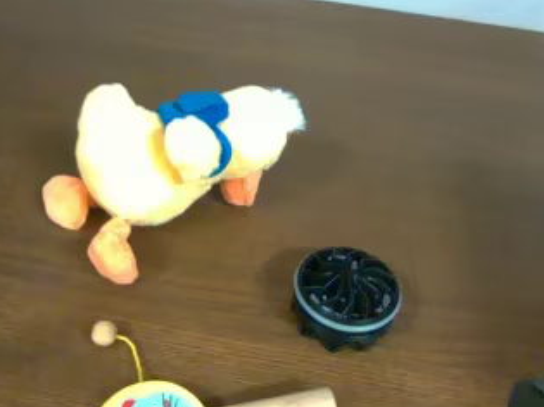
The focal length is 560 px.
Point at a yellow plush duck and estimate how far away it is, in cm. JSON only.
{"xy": [159, 154], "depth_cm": 28.0}
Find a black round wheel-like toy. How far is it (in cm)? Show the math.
Position in the image: (347, 300)
Endpoints: (294, 299), (401, 299)
Size in the image = 401 - 294 = 107 px
True size ≈ 5.1 cm
Depth = focal length * true size / size in the image = 560 * 5.1 / 107 = 26.7 cm
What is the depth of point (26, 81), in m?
0.42
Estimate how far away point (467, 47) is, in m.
0.53
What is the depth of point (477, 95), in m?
0.46
